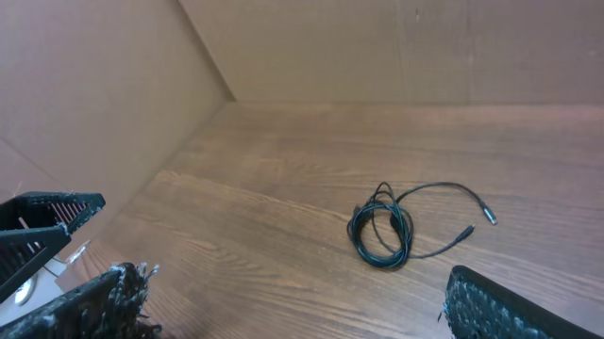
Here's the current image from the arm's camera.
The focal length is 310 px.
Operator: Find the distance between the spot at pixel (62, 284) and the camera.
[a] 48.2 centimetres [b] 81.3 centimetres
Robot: b
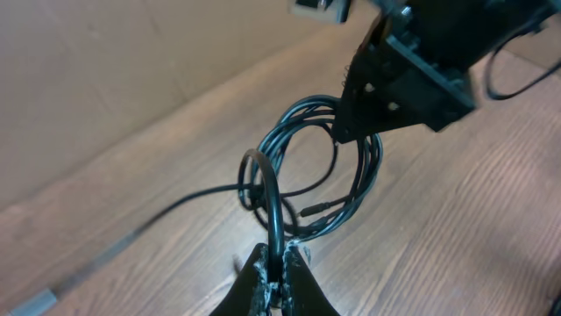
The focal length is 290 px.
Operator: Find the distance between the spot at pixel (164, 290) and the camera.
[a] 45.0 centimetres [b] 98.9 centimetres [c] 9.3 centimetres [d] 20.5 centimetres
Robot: a
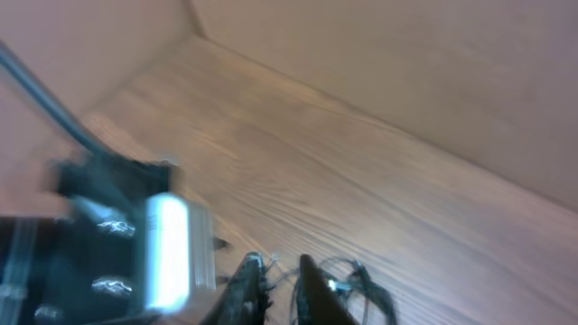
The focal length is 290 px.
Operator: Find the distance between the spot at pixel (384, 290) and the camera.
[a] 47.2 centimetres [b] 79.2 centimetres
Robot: a
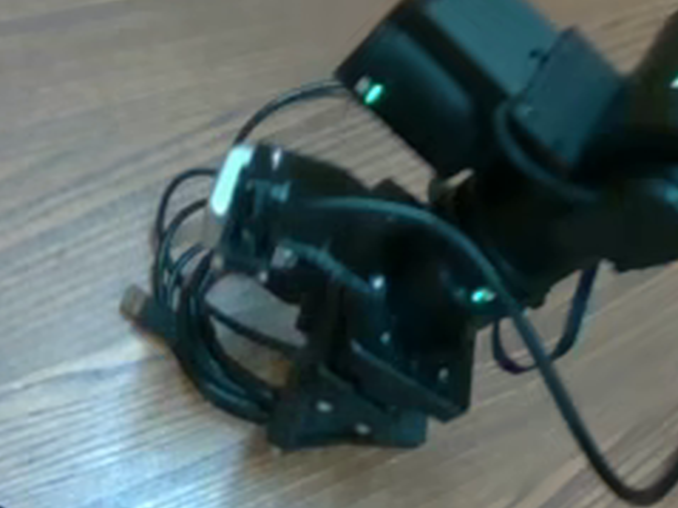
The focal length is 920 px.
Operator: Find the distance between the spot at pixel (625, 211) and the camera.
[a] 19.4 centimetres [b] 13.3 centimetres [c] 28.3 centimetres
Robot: c
